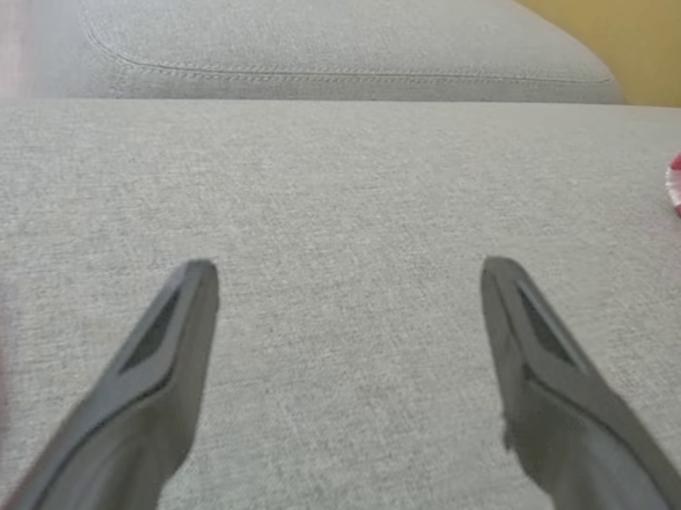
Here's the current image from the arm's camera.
> Tell me the distance from the viewpoint to the surface at (360, 184). (Unit: centimetres) Roughly is fine. Use a full sentence.
Seen from the camera, the surface at (360, 184) lies at a depth of 28 cm.
> Tell me the distance from the viewpoint to the surface at (137, 95). (Unit: centimetres) Roughly is fine. Use a full sentence.
Seen from the camera, the surface at (137, 95) lies at a depth of 49 cm.
> Tell me the distance from the viewpoint to the surface at (574, 242). (Unit: centimetres) Roughly is fine. Use a full sentence.
Seen from the camera, the surface at (574, 242) lies at a depth of 28 cm.
